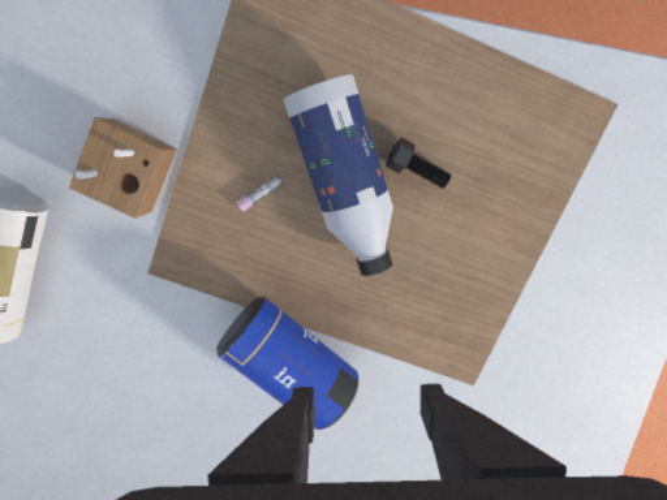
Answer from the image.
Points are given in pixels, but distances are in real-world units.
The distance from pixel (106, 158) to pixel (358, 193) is 21cm.
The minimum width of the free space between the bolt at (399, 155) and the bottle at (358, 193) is 1cm.
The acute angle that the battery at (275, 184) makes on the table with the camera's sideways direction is 34 deg.
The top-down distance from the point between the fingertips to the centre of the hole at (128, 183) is 18cm.
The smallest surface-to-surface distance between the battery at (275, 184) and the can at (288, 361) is 8cm.
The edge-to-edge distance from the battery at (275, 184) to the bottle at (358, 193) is 3cm.
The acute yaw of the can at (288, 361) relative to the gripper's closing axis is 43 deg.
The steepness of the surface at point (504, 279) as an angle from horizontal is 0 deg.
